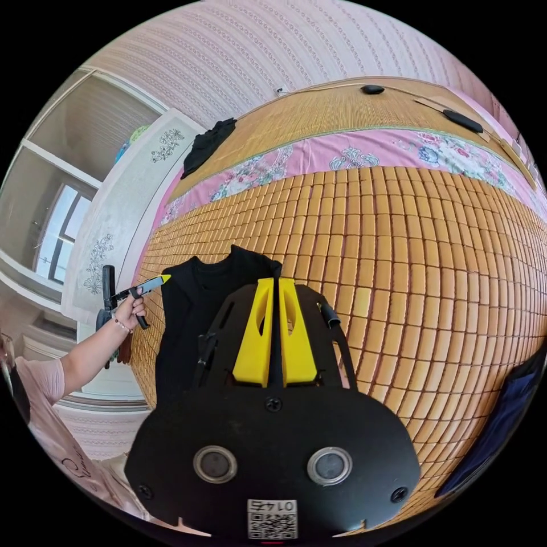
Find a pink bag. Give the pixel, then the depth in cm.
I can't spot any pink bag.
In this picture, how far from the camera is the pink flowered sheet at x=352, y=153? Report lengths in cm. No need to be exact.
26 cm or so.
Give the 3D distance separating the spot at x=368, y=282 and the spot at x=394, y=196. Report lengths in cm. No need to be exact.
Approximately 16 cm.
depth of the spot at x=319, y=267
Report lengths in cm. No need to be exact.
Estimated at 23 cm.
